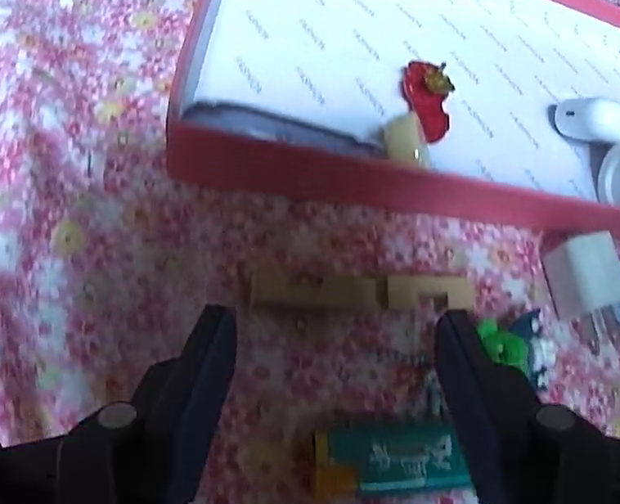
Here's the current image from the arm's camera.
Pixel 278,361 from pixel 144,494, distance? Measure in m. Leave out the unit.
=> 0.088
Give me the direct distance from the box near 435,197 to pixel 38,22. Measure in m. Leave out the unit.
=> 0.183
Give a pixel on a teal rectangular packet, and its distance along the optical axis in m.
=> 394,463, 0.137 m
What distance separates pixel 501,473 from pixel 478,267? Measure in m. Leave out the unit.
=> 0.123
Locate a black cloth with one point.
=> Not in this picture
